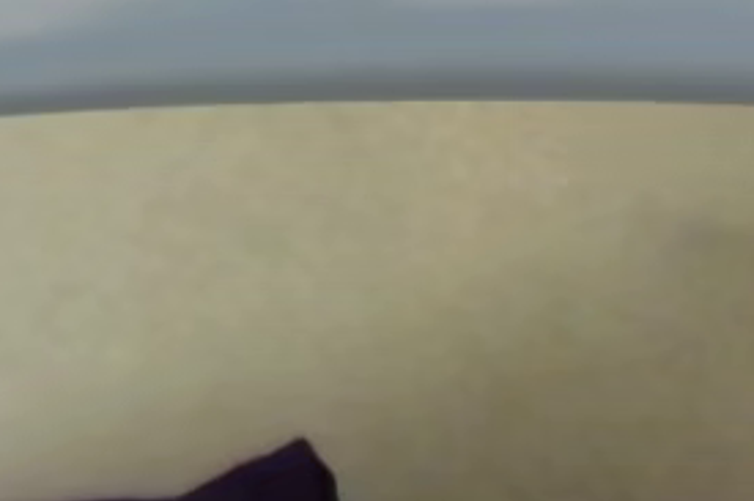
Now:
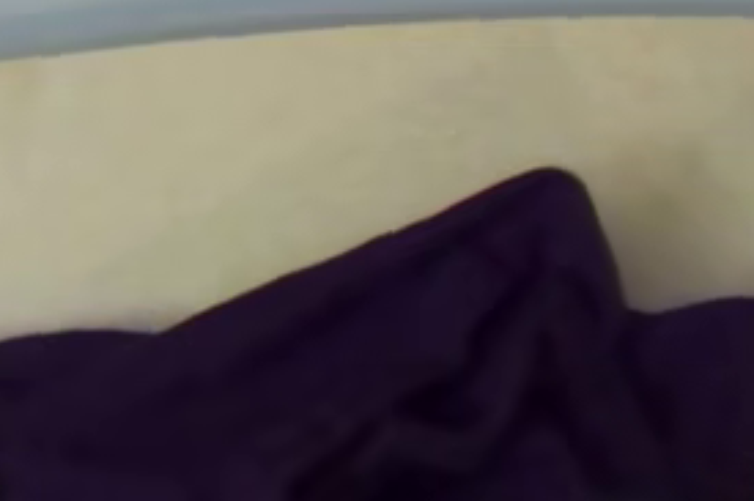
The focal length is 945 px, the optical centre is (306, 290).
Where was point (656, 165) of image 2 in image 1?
[497, 326]
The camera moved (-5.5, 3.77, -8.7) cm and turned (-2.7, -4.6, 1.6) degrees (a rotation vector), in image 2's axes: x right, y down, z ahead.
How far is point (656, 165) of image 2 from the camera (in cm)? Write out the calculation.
In image 1: (497, 326)
Lens distortion: too large to triangulate
Depth ≈ 29.3 cm
